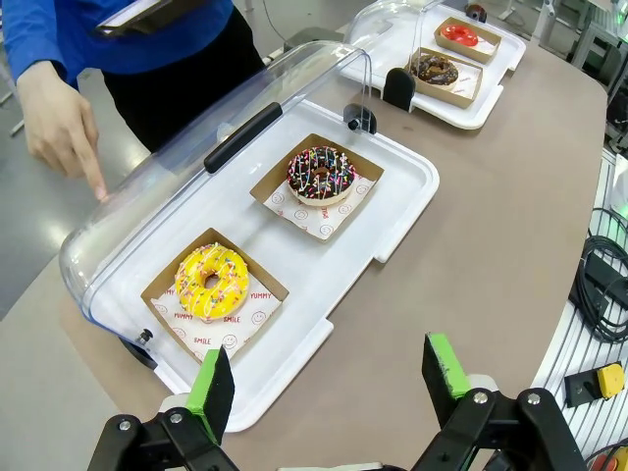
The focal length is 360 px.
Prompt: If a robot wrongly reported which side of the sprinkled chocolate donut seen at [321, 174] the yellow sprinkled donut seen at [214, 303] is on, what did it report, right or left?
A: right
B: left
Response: A: right

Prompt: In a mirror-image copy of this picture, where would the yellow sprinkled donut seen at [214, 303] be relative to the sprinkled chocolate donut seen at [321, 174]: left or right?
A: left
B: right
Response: B: right

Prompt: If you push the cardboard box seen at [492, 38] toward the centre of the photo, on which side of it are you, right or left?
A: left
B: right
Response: B: right

